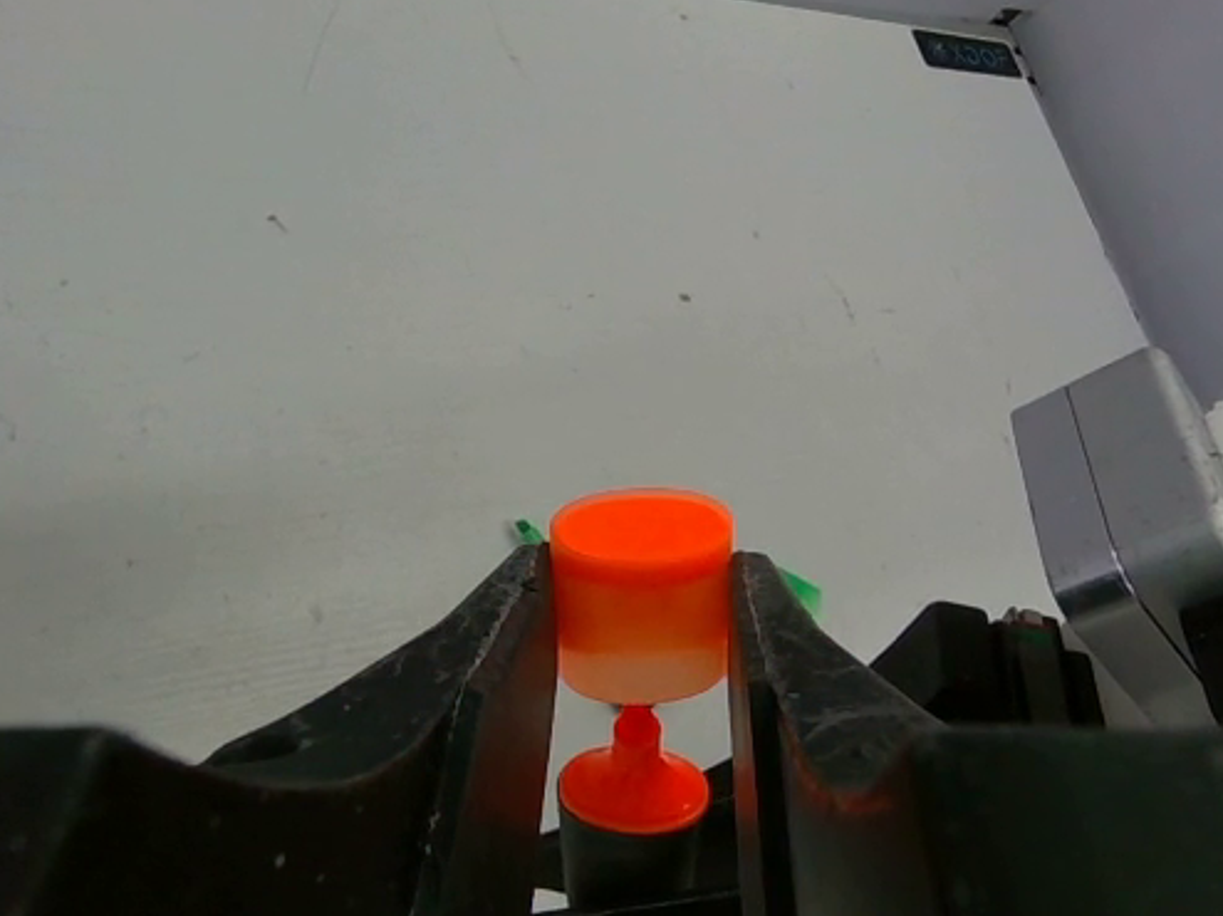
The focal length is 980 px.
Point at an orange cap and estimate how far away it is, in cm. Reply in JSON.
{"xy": [639, 555], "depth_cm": 13.1}
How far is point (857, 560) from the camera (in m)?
0.517
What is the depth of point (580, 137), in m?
0.534
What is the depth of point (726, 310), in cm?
53.7
